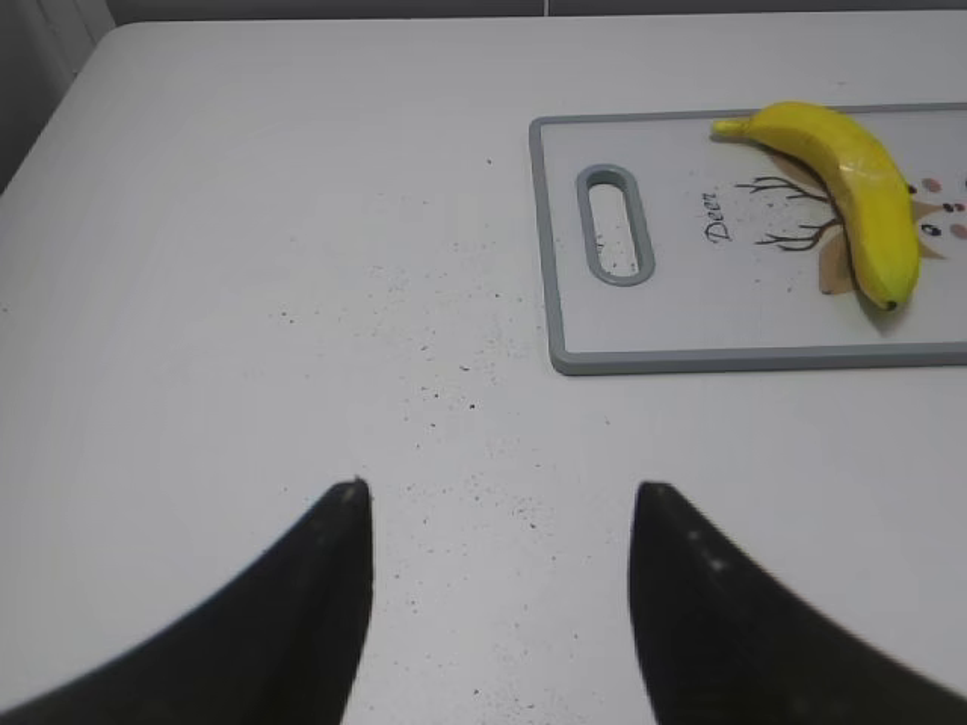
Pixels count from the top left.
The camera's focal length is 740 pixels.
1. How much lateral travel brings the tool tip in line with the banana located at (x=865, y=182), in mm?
right: 216 mm
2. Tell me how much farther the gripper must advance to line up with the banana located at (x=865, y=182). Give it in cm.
~34.2 cm
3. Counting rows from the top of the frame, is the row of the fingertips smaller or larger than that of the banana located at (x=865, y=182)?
larger
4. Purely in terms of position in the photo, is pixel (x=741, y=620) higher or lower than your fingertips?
lower
